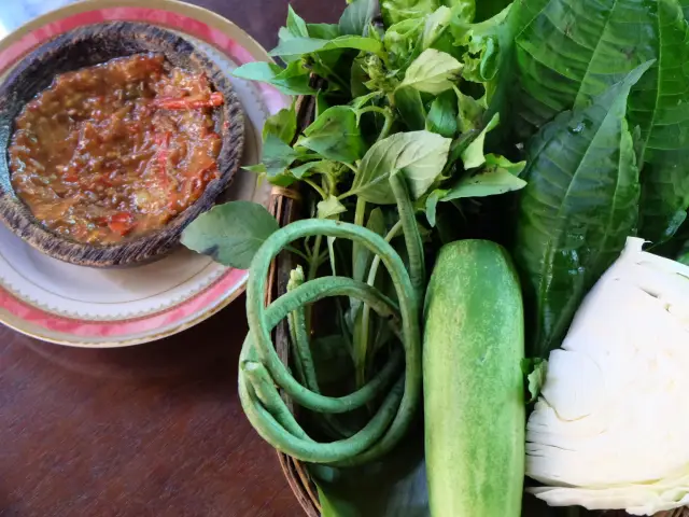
(1) Check the photo: how much farther is pixel column 170, row 400 than the coiled long bean at column 278, row 374 (centimetres)?
Solution: 17.1 cm
(2) Does pixel column 668, row 63 fall at a range of less than 84 cm from the camera?
Solution: Yes
(3) I need the actual distance from pixel column 629, row 339 to pixel column 170, row 400, not the on-screen one. Report lengths in centimetres.
Solution: 30.7 cm
(4) How far off is pixel column 584, row 350 from whoever took this picture (centimetres)?
Solution: 48.7 cm
